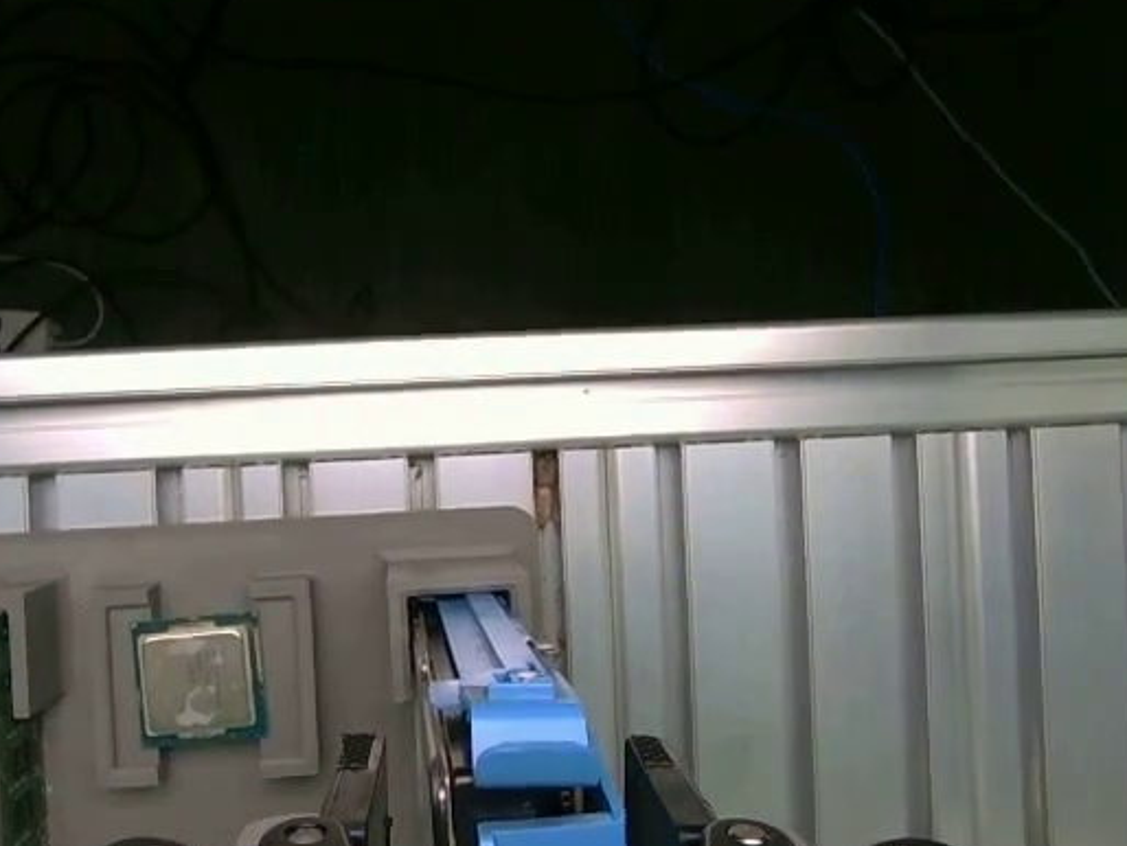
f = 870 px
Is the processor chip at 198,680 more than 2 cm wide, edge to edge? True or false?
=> True.
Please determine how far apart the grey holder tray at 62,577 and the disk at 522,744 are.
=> 18.7 cm.
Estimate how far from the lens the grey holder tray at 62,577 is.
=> 26.1 cm.
